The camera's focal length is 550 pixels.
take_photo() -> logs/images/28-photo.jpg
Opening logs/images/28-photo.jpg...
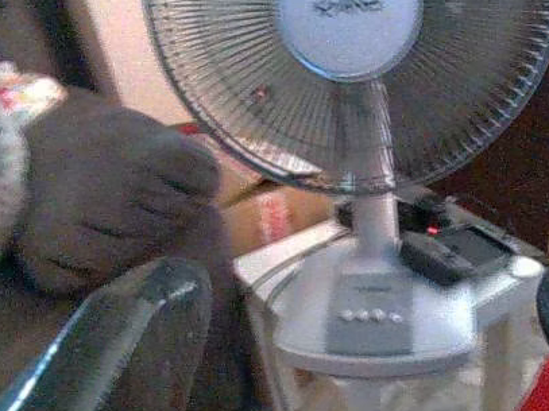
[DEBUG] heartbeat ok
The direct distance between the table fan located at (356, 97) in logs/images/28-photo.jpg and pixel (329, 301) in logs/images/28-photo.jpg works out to 28 centimetres.
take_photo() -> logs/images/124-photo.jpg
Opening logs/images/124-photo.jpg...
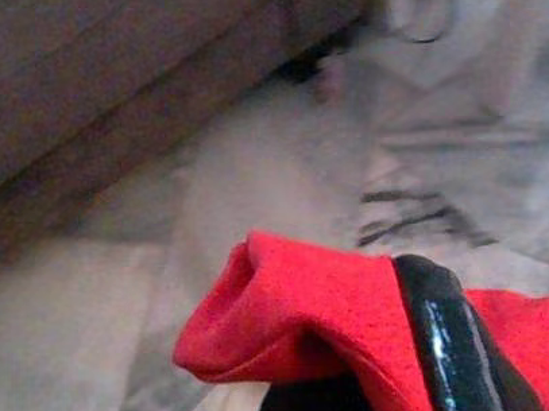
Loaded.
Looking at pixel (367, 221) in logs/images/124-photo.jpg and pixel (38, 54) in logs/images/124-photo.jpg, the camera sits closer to pixel (38, 54) in logs/images/124-photo.jpg.
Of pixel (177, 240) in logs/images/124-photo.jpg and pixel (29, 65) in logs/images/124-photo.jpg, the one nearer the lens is pixel (29, 65) in logs/images/124-photo.jpg.
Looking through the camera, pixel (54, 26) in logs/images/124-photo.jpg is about 60 centimetres away.
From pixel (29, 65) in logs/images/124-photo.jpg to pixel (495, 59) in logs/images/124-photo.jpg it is 64 centimetres.
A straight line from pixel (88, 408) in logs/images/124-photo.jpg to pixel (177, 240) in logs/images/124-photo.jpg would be 27 centimetres long.
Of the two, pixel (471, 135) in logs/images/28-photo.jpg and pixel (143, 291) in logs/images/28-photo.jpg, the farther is pixel (471, 135) in logs/images/28-photo.jpg.
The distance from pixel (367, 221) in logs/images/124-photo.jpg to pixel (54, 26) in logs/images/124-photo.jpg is 48 centimetres.
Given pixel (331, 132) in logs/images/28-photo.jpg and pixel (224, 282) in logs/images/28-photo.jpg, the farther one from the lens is pixel (224, 282) in logs/images/28-photo.jpg.
